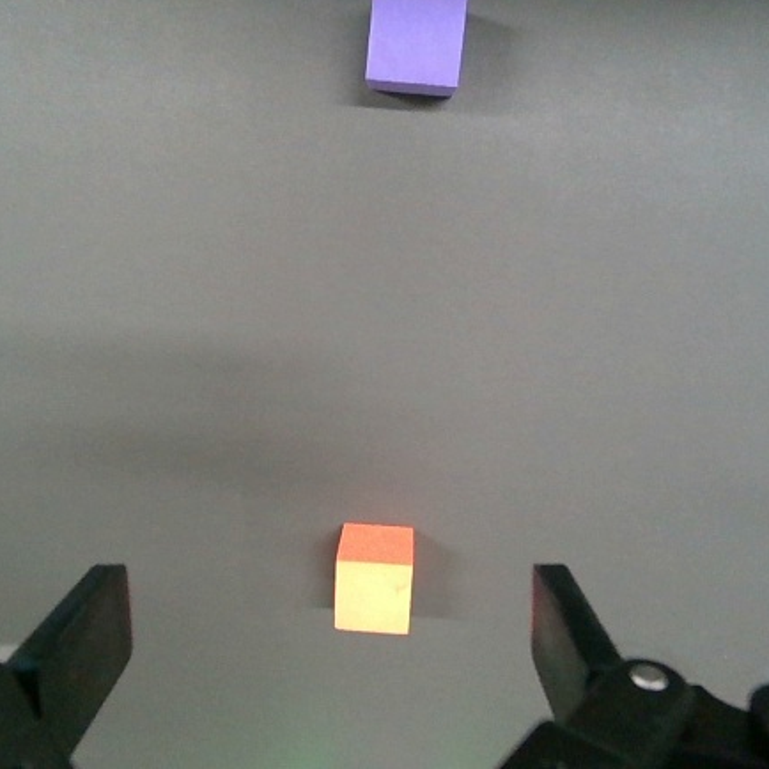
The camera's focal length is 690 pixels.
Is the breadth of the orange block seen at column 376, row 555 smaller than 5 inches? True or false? true
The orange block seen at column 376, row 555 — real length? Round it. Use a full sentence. The physical length of the orange block seen at column 376, row 555 comes to roughly 3 inches.
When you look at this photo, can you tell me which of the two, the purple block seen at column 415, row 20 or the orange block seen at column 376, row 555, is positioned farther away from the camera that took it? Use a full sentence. In terms of distance to the camera, between the purple block seen at column 415, row 20 and the orange block seen at column 376, row 555 the larger belongs to the orange block.
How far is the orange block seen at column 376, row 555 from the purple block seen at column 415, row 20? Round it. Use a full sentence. A string stretched from the orange block seen at column 376, row 555 to the purple block seen at column 415, row 20 would measure 16 inches.
